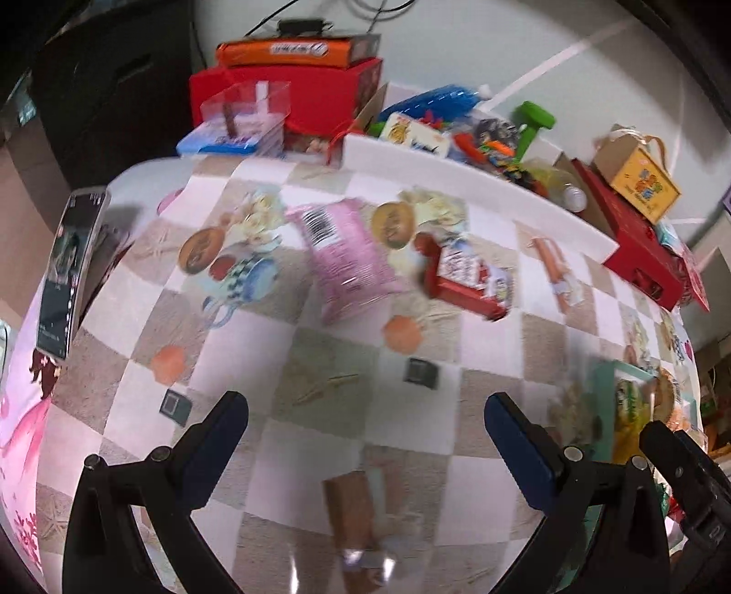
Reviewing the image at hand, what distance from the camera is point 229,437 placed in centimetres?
8.6

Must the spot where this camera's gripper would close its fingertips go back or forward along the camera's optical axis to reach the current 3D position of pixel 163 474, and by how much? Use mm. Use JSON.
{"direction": "back", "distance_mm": 78}

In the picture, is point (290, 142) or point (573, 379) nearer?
point (573, 379)

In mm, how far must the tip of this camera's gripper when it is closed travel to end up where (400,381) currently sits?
61

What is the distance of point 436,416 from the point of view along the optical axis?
17.7 centimetres

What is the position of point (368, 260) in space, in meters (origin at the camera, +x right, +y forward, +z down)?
(0.003, 0.184, -0.036)

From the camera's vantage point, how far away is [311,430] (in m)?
0.161

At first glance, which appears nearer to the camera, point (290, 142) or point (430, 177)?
point (430, 177)

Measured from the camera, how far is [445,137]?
354 mm

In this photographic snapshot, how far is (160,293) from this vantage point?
0.184 meters

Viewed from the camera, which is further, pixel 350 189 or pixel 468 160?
pixel 468 160

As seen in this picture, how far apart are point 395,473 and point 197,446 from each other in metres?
0.127

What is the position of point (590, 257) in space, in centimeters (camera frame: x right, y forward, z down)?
(31.1, 28.7, -7.8)

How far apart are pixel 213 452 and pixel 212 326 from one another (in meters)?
0.129

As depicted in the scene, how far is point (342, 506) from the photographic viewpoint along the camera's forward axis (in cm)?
14.1

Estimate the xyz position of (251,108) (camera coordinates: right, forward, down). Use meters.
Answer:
(-0.141, 0.260, -0.258)

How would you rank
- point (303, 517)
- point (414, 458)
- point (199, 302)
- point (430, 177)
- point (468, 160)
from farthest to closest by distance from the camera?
1. point (468, 160)
2. point (430, 177)
3. point (199, 302)
4. point (414, 458)
5. point (303, 517)

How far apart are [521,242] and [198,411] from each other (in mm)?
327

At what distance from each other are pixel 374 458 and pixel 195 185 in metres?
0.300

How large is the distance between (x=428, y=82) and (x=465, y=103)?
10.7cm

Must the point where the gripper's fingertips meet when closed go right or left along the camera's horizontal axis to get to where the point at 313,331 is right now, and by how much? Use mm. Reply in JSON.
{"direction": "left", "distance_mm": 35}

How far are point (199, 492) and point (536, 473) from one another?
0.100m

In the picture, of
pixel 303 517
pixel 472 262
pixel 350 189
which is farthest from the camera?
pixel 350 189

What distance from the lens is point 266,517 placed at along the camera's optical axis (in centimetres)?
13.0

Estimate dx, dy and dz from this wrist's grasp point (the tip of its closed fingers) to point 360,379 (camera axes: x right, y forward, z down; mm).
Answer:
(-2, 51, 8)

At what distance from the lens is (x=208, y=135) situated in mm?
299

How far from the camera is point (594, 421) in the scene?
7.37 inches
